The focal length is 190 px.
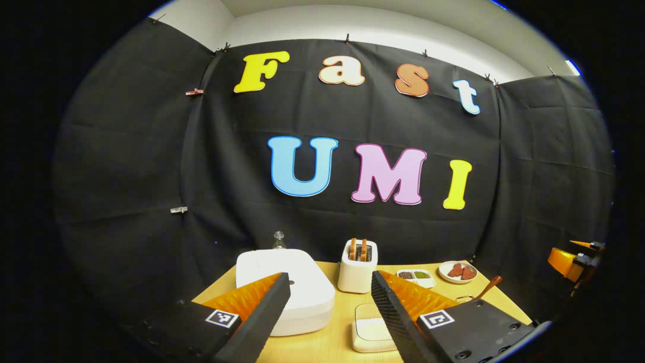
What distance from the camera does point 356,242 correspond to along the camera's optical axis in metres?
0.674

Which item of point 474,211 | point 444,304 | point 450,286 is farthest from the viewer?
point 474,211

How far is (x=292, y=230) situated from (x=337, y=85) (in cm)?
84.3

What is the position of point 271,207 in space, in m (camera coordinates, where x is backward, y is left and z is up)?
(-0.872, 0.242, -0.140)

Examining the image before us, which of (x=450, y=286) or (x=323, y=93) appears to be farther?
(x=323, y=93)

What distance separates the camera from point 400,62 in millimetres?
794

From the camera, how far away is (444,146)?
0.797 m

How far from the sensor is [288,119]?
2.829ft

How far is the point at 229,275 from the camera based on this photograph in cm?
61.5

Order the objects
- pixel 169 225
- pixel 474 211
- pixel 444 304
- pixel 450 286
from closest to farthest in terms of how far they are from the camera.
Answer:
1. pixel 444 304
2. pixel 450 286
3. pixel 169 225
4. pixel 474 211

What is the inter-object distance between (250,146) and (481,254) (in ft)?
4.630

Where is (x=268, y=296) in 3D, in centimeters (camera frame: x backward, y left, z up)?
(-9.3, 3.4, -8.0)

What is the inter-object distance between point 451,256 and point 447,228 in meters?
0.203

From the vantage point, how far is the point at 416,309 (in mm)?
69

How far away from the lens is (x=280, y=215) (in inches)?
34.31

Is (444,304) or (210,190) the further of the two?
(210,190)

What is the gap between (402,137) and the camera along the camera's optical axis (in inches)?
32.27

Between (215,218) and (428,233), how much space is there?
1.110 m

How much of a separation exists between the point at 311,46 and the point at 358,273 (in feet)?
4.217

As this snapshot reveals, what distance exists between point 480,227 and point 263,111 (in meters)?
1.408

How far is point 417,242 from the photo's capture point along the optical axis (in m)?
0.813

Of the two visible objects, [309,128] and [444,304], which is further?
[309,128]

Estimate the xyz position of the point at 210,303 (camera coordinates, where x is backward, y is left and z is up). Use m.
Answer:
(-0.073, 0.067, -0.080)
